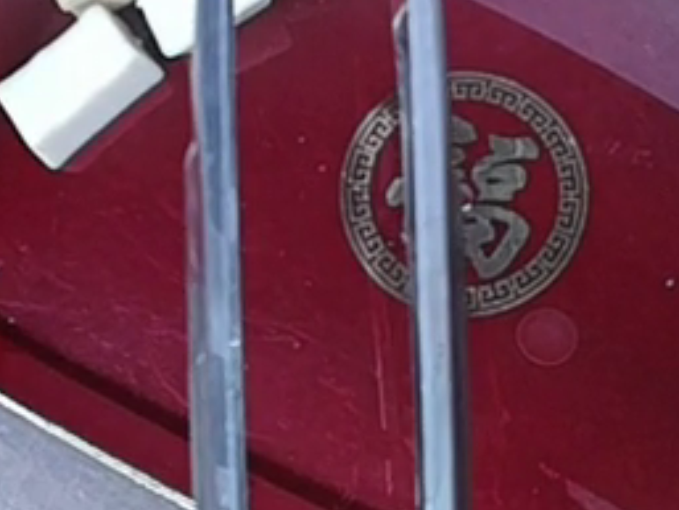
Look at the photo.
Q: I'd like the distance from the camera to point <574, 273>. I need it in centimetres. Round it.
A: 19
Q: what is distance of point <540, 51> to the camera
I need it in centimetres. Round it.
A: 20
Q: From this vantage point, how far off is point <387, 418>? I need it in centimetres. Round it.
A: 20
